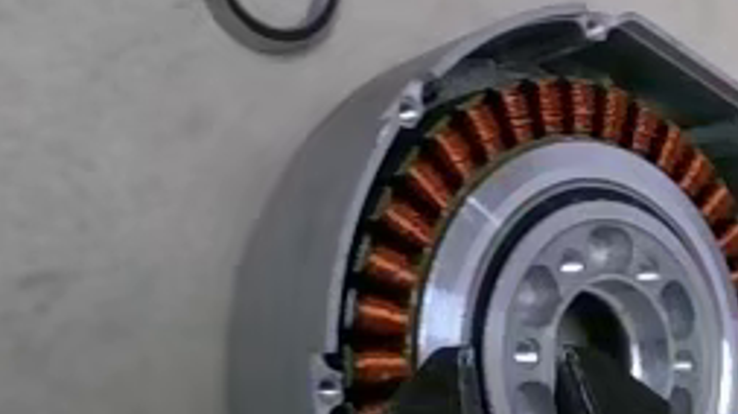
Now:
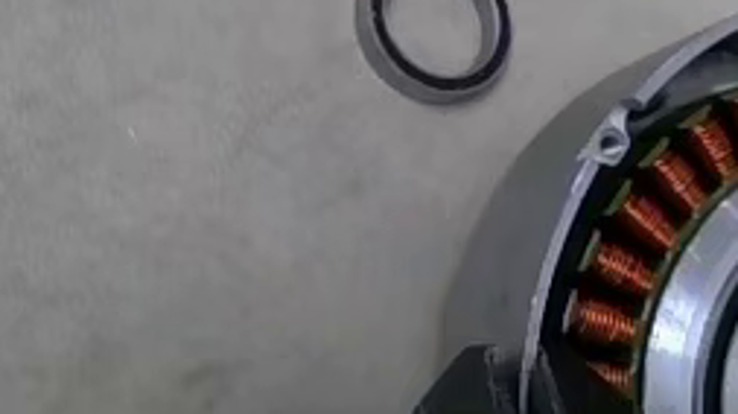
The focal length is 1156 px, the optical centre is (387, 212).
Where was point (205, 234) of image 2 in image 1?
[51, 152]
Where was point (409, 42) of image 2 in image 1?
out of view
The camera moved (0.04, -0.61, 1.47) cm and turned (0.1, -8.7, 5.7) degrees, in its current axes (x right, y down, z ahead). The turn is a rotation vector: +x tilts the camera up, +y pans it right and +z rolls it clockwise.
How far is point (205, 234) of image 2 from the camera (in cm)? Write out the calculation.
Same point in image 1: (51, 152)
Lens distortion: small
With the camera's turn undone = (51, 152) rotated by (-0.1, 8.7, -5.7) degrees = (230, 180)
Disparity in y = 180 - 234 = -54 px
Pixels from centre = 180 - 212 = -32 px
Depth = (focal length × move down - pixels from centre × move ahead) / disparity = (1156 × (-0.61) - (-32) × 1.47) / (-54) = (-705.16 - (-47.04)) / (-54) = -658.12 / (-54) = 12.2 cm
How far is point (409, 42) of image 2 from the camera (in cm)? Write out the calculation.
Same point in image 1: out of view, so can't triangulate
Depth ≈ 13.7 cm
